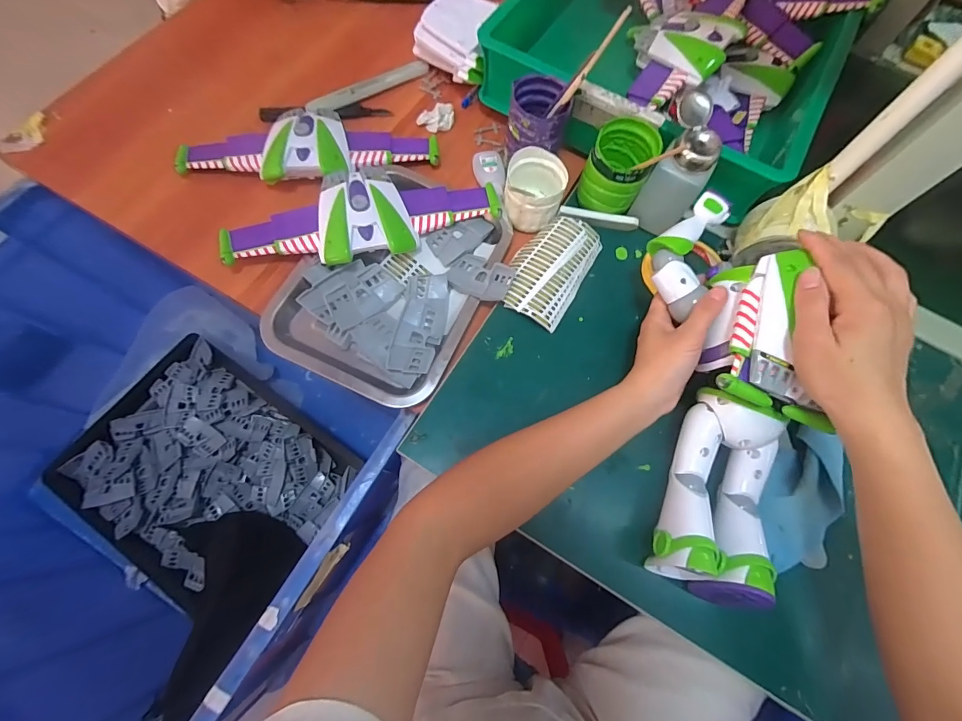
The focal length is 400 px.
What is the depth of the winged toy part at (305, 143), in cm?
45.9
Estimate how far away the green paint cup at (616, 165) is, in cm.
42.7
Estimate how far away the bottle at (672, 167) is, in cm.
41.5
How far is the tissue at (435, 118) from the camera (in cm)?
51.0
